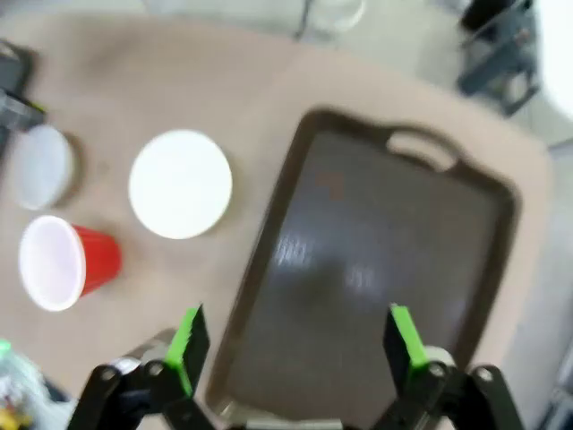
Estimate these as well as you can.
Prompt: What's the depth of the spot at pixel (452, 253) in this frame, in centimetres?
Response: 34.8 centimetres from the camera.

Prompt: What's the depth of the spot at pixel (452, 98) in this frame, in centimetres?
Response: 35.8 centimetres from the camera.

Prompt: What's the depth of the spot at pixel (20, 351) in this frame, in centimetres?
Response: 38.6 centimetres from the camera.

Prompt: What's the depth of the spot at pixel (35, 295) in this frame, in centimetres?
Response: 27.3 centimetres from the camera.

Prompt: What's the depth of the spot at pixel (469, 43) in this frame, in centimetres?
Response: 117.4 centimetres from the camera.

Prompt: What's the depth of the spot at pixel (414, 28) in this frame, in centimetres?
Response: 124.5 centimetres from the camera.

